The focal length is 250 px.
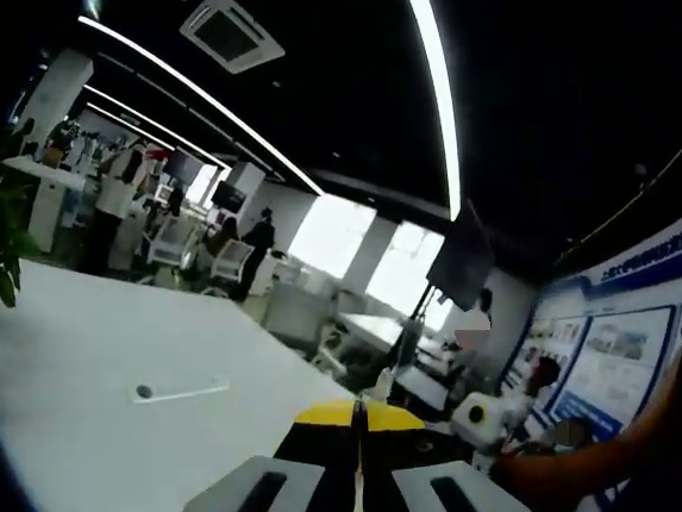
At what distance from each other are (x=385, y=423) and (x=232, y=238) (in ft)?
10.034

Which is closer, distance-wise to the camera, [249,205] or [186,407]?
[186,407]

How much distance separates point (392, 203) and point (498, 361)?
3436mm

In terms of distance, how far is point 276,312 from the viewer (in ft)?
5.077

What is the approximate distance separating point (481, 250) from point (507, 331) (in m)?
3.543

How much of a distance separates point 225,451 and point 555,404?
2501 mm

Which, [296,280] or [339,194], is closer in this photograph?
[296,280]

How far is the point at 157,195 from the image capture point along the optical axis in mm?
2500

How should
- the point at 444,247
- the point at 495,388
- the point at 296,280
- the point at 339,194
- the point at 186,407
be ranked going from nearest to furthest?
the point at 186,407 < the point at 444,247 < the point at 495,388 < the point at 296,280 < the point at 339,194

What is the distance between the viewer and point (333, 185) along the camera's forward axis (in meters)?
5.432

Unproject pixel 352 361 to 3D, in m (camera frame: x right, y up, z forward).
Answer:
(0.106, -1.019, 2.299)

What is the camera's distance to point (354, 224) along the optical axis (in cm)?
547.4

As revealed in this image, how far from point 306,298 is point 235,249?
168.0 cm

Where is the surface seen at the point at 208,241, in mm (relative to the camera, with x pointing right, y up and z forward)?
(-1802, 240, 3105)

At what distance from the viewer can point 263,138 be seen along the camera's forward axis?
12.569 feet

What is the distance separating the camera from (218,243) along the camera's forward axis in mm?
2950

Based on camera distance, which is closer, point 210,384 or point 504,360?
point 210,384

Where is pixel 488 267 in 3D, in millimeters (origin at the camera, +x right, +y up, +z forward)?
(780, -45, 1175)

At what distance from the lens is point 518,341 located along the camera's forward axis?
3365mm

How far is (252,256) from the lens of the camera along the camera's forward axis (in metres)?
3.439

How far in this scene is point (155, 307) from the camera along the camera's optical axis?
705mm

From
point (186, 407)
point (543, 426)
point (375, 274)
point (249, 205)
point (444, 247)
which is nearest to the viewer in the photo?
point (186, 407)

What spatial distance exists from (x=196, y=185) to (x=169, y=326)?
6476mm
